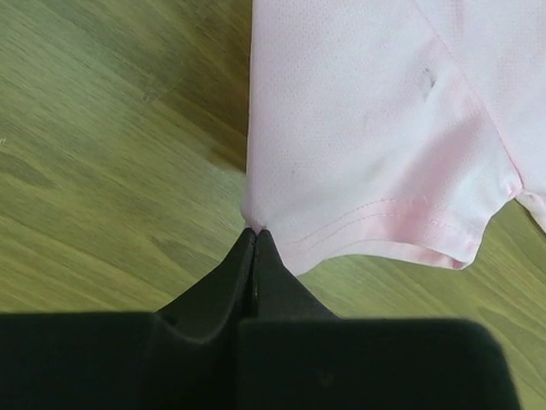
<question>Estimate the depth separation of point (141,191) relative to point (333,18).
[A] 0.014 m
[B] 0.028 m
[C] 0.007 m</question>
<answer>B</answer>
<question>Which is nearer to the camera, would you say: point (392,180) or point (435,273)?
[A] point (435,273)
[B] point (392,180)</question>
<answer>B</answer>
<question>Less than 0.12 m from the camera: is that where point (491,136) is?
[A] Yes
[B] No</question>
<answer>B</answer>
<question>Camera distance of point (171,176)?
[A] 0.097 m
[B] 0.192 m</question>
<answer>B</answer>
<question>i need the depth for point (168,1)
[A] 0.472 m
[B] 0.813 m
[C] 0.159 m
[D] 0.274 m</question>
<answer>C</answer>
